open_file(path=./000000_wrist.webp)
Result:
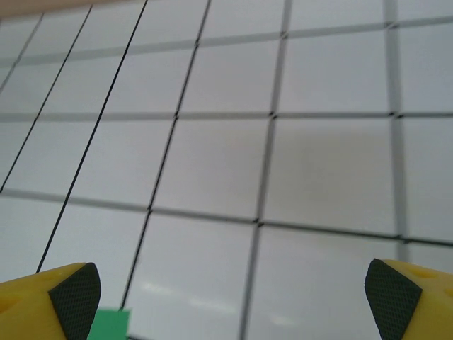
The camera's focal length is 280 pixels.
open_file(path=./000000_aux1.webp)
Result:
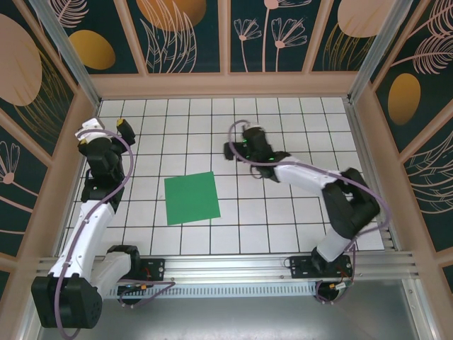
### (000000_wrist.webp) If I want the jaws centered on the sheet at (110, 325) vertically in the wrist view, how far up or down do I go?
13.3 cm down.

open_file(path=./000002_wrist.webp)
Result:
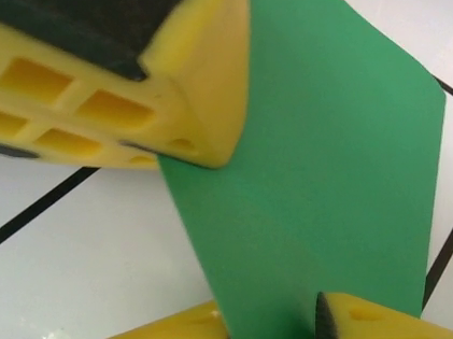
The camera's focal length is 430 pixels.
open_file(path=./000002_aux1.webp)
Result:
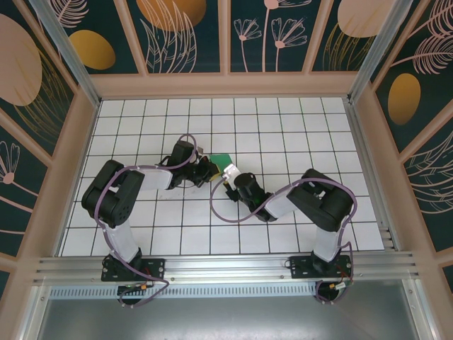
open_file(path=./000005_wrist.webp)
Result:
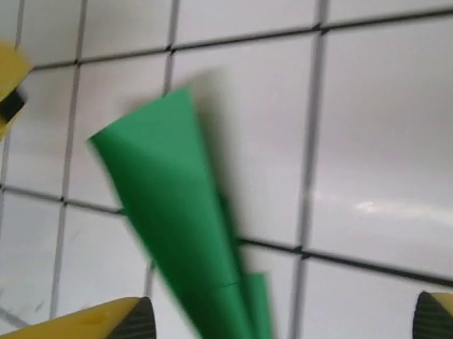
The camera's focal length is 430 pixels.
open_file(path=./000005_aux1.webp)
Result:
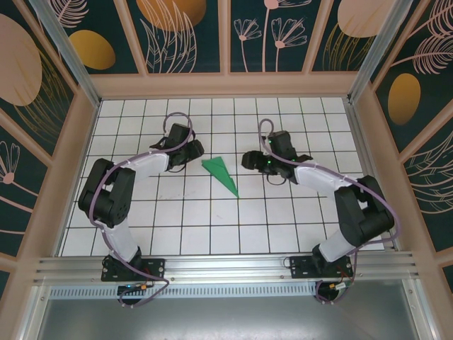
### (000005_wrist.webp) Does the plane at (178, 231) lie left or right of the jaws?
Left.

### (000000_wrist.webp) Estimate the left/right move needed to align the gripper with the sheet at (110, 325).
9.4 cm left.

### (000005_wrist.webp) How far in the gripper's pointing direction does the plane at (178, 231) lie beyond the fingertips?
11.2 cm.

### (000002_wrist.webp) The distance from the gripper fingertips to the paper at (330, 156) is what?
5.7 cm.

